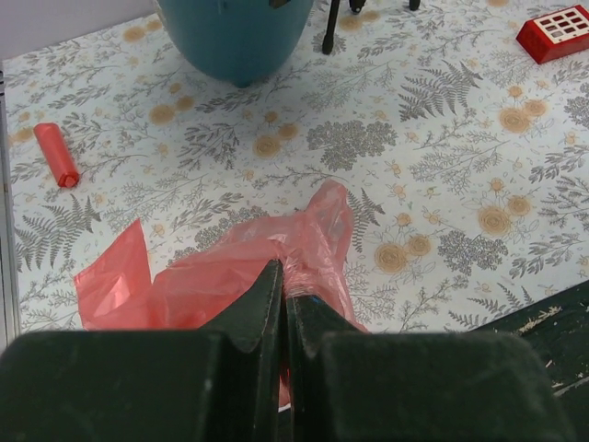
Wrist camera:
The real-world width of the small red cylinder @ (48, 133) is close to 1.2 inches.
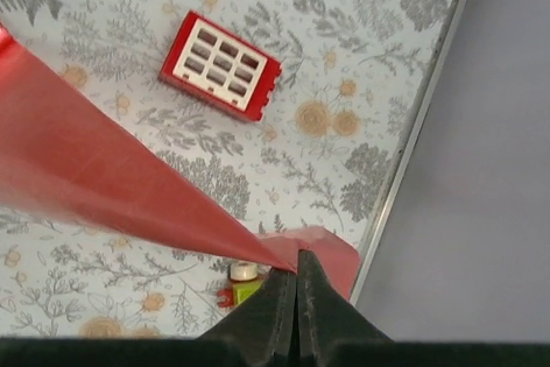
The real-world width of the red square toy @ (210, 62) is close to 2.6 inches.
